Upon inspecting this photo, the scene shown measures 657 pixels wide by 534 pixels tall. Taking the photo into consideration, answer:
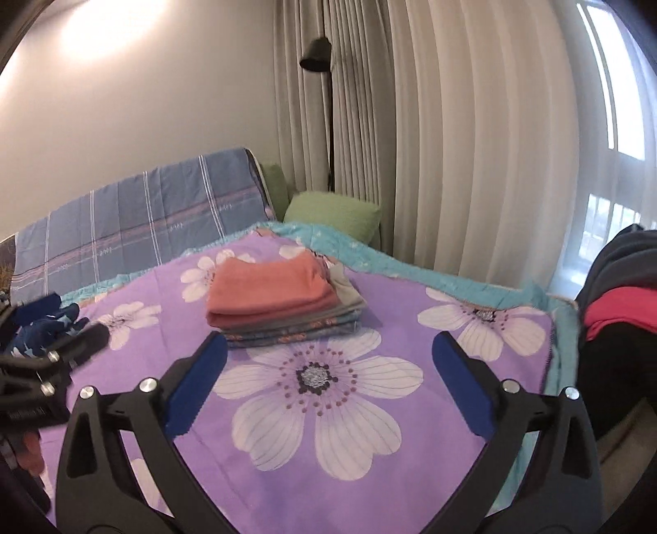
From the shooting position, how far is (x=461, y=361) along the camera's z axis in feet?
0.264

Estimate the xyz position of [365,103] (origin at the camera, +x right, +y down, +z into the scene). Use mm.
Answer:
(148, -649, 884)

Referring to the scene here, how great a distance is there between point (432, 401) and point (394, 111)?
1008 mm

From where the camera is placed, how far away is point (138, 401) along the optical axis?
0.052m

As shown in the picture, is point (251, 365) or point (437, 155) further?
point (437, 155)

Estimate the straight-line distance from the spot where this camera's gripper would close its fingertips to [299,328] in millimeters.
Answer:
227

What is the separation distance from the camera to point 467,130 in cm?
67.6

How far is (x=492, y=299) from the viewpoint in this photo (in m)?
0.415

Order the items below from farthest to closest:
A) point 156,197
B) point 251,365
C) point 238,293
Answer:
point 156,197
point 238,293
point 251,365

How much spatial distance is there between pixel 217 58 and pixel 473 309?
179.5 cm

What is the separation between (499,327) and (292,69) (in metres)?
1.602

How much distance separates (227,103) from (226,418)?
1.618 meters

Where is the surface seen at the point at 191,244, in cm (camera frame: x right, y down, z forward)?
(-61.1, -7.8, 100.1)

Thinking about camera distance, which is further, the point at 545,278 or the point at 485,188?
the point at 485,188

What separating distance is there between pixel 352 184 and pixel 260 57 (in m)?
1.173

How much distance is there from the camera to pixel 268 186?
1.303 meters

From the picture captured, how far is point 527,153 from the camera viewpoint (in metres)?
0.504

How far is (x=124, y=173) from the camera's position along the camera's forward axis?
3.216 feet

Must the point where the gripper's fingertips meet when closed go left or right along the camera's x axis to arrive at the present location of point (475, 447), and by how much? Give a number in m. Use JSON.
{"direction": "right", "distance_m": 0.144}

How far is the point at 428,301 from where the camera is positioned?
428 mm

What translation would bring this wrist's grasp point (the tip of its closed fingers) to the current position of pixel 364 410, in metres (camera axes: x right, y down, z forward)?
(0.037, 0.124, 0.106)

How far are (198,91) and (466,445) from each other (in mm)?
1773

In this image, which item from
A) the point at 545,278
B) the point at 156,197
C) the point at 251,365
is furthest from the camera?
the point at 156,197

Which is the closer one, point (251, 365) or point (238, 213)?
point (251, 365)

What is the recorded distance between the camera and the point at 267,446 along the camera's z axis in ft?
0.645

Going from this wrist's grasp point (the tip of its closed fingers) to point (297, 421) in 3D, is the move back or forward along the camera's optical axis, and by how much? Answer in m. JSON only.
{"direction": "forward", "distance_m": 0.097}

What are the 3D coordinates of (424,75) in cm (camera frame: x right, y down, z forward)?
(35.9, -69.8, 70.7)
